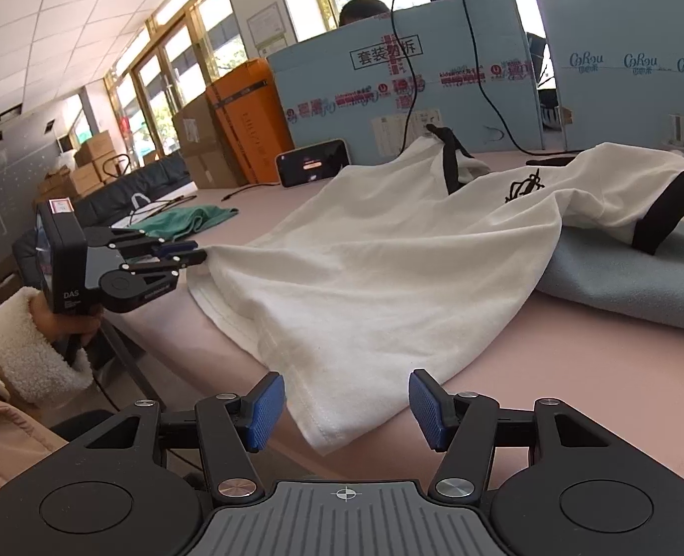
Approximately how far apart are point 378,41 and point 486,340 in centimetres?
56.4

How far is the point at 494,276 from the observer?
8.40 inches

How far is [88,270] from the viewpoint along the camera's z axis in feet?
0.963

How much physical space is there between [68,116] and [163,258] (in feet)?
20.242

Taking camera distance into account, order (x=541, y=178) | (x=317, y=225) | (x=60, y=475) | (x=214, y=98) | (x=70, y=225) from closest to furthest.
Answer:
(x=60, y=475) < (x=70, y=225) < (x=541, y=178) < (x=317, y=225) < (x=214, y=98)

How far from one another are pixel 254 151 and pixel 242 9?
79.66 inches

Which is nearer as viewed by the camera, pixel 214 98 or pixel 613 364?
pixel 613 364

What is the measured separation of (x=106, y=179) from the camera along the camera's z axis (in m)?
3.604

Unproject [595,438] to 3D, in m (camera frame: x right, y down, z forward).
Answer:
(0.059, 0.037, 0.065)

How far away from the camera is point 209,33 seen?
2.853m

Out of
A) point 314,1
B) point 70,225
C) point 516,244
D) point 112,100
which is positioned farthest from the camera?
point 112,100

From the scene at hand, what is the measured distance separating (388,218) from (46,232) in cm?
34.5

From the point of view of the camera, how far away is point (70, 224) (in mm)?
251

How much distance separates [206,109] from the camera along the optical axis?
84.7 cm

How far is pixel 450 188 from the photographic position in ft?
1.192

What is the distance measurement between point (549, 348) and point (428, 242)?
0.113 meters

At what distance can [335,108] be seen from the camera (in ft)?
2.119

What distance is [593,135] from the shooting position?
44.2cm

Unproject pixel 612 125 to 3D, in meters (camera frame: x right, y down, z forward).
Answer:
(0.402, -0.232, 0.411)

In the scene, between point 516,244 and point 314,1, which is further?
point 314,1

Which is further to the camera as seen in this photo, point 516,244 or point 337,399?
point 516,244

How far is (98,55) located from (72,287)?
16.209ft

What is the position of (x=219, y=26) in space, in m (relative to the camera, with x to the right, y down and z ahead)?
(-1.141, -2.345, 2.734)
